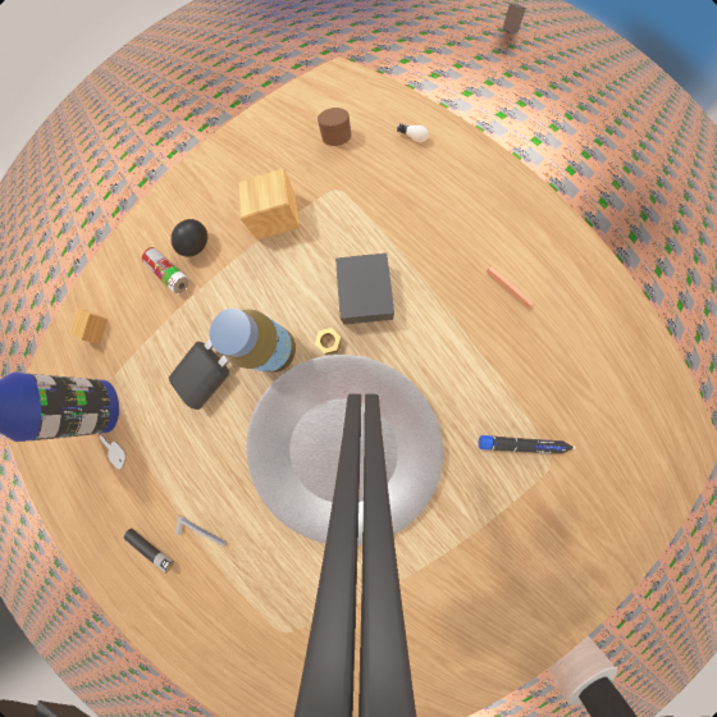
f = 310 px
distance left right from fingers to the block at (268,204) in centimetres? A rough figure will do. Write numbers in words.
left by eight centimetres
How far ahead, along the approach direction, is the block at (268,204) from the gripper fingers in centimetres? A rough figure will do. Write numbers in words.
twenty centimetres
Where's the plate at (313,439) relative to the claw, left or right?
left
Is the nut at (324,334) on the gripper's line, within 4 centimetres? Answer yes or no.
no
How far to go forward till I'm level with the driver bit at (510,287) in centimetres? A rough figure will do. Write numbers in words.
eighteen centimetres
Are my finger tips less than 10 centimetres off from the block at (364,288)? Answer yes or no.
no
